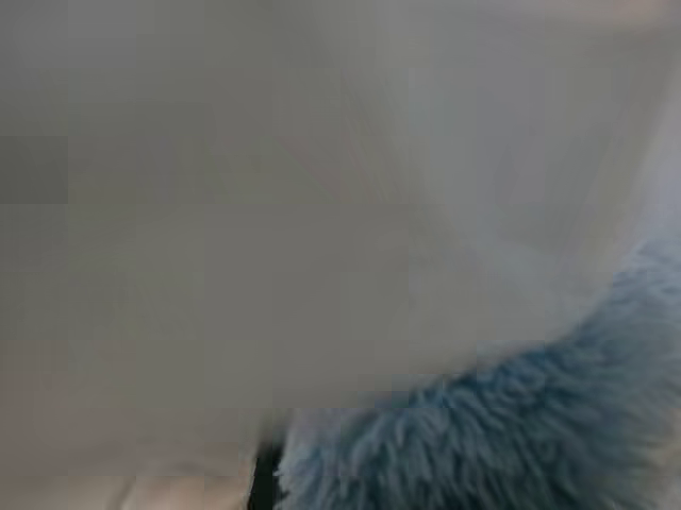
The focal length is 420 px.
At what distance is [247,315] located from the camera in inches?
5.50

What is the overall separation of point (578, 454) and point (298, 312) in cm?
8.5

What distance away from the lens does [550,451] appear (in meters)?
0.071

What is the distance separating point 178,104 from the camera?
16.4 centimetres

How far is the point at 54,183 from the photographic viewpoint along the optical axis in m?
0.156

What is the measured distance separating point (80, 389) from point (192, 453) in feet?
0.157

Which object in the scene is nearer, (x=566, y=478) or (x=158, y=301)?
(x=566, y=478)

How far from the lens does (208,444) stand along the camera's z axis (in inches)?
4.86

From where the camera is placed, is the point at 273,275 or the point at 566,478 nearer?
the point at 566,478

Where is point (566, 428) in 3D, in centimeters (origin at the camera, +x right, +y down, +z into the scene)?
(4.0, 3.0, 7.3)

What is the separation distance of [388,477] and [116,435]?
0.101 meters

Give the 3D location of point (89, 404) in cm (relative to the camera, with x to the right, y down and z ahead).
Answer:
(-8.2, 4.9, 13.7)

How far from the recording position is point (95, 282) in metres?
0.148

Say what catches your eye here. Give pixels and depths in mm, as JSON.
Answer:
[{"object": "towel", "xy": [511, 437], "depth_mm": 71}]

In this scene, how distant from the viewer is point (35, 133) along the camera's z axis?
160 mm

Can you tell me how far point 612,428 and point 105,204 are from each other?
0.165m

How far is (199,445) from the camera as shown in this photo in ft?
0.407
